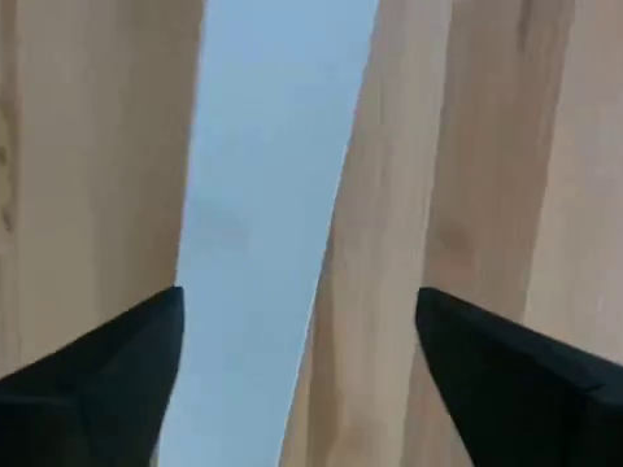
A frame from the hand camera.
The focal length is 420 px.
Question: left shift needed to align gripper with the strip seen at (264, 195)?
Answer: yes

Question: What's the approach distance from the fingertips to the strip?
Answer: I'd say 0.071 metres.

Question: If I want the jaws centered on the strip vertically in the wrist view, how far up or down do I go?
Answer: Estimate: 0.010 metres up.

